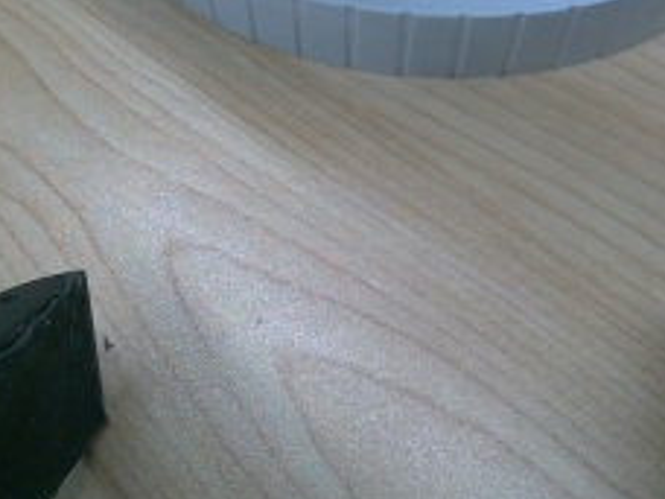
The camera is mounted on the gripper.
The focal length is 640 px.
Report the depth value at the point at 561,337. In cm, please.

Close to 9.9 centimeters.

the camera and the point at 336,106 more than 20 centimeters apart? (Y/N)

N

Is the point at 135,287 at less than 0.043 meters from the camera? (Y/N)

N

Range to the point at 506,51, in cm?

It's roughly 11.8 centimeters from the lens.

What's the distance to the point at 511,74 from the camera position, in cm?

Depth: 12.4 centimeters.

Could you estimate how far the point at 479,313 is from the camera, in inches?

About 4.0 inches from the camera.

